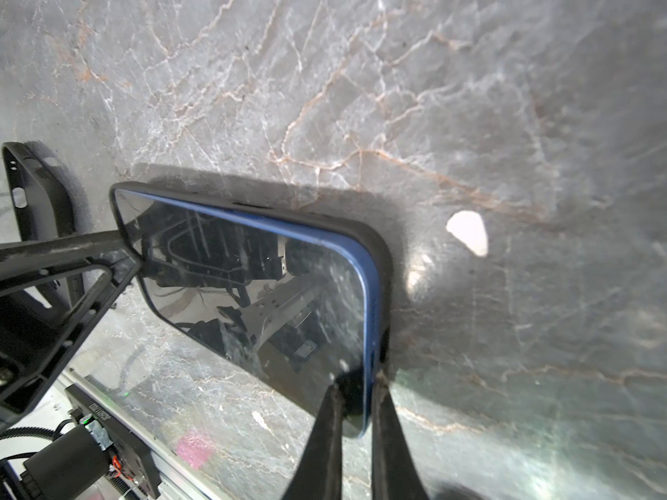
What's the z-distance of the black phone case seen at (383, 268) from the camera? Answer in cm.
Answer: I'd estimate 8.3 cm.
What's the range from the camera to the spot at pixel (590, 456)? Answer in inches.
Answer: Close to 2.9 in.
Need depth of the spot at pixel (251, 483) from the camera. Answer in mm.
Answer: The depth is 208 mm.
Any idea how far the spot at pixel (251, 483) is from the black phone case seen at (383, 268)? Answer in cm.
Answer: 20.6 cm
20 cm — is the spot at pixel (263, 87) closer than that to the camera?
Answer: Yes.
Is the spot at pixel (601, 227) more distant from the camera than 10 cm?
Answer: No.
